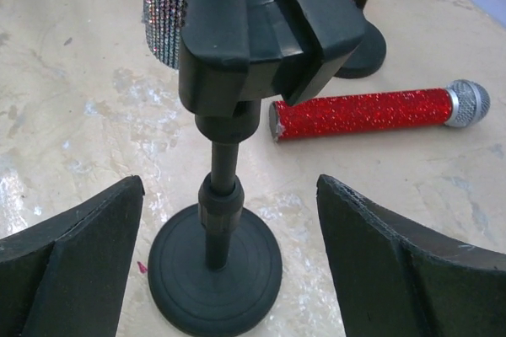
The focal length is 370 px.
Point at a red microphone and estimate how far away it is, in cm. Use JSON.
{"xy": [454, 105], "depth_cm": 37.1}
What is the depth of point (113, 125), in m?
0.377
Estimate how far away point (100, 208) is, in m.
0.103
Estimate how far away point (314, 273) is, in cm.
30.8
